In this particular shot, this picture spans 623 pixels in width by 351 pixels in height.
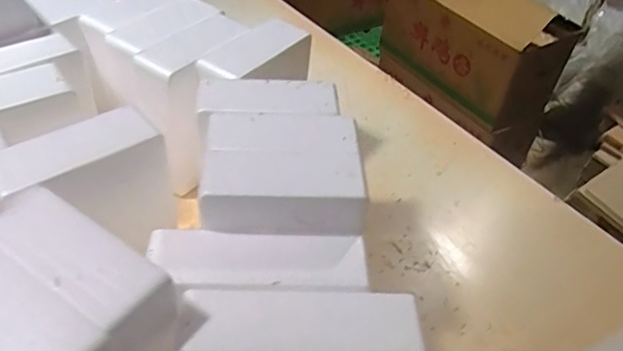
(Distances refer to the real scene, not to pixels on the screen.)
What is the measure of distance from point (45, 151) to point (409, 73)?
5.400 ft

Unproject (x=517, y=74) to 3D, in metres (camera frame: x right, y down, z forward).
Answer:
(0.657, -0.322, 1.666)

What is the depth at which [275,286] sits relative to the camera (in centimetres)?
54.4

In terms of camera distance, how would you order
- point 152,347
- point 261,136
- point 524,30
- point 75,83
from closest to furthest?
point 152,347 → point 261,136 → point 75,83 → point 524,30

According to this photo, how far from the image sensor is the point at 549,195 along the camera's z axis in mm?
963

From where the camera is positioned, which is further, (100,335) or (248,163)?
(248,163)

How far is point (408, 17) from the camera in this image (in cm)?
193.3

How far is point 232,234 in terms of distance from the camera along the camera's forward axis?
58.4 cm

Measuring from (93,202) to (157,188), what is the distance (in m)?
0.076

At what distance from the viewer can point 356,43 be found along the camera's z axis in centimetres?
253.7

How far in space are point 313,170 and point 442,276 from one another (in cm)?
34.3

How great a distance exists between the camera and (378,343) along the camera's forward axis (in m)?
0.546

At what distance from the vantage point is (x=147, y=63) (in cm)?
71.6

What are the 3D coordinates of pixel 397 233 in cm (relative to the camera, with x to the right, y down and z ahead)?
(14.1, 9.5, 85.1)

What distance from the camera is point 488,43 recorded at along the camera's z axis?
171.9 centimetres

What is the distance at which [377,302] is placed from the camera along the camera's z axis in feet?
1.782

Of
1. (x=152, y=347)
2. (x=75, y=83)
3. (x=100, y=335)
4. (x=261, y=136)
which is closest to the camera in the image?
(x=100, y=335)

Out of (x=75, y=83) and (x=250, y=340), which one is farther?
(x=75, y=83)

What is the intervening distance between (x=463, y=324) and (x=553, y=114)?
1932 mm

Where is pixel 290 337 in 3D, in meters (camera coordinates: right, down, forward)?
(-0.022, 0.171, 0.552)

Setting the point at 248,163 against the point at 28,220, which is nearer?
the point at 28,220

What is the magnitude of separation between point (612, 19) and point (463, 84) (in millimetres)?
971

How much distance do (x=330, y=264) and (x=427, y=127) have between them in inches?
23.08
